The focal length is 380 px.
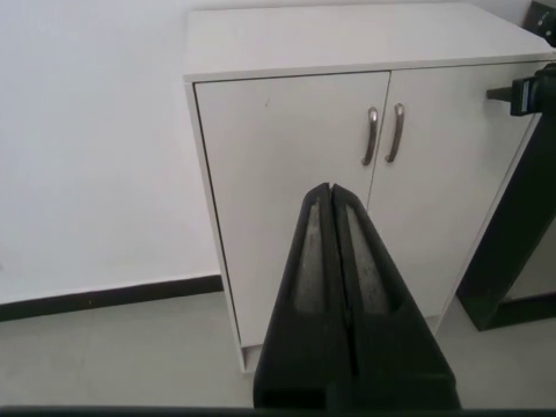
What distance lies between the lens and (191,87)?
46.1 centimetres

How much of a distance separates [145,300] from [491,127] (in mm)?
985

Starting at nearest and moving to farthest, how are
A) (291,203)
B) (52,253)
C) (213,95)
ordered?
(213,95), (291,203), (52,253)

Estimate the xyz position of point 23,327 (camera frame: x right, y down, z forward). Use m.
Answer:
(-0.697, 0.327, 1.059)

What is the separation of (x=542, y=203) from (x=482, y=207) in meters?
0.267

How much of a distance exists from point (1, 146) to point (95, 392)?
0.615m

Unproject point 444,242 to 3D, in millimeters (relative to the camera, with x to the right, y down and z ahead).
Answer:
(354, 73, 775)

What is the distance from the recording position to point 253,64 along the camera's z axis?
1.587 ft

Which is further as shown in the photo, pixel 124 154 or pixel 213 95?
pixel 124 154

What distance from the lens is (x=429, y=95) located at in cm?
53.6

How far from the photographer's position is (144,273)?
106.5 centimetres

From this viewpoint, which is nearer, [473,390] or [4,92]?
[4,92]

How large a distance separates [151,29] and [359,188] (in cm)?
45.1

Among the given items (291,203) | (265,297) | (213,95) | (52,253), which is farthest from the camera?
(52,253)

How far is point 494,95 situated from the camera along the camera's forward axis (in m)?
0.535

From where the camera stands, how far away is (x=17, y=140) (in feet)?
2.480

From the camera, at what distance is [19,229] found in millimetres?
896

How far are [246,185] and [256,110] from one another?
0.401ft

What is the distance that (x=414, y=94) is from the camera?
20.90 inches

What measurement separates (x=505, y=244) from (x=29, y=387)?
129.5 centimetres

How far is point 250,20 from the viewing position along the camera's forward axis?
61.5 centimetres

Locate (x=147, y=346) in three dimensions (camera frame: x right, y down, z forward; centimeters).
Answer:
(-35.0, 37.5, 102.5)

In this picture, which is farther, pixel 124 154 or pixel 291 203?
pixel 124 154
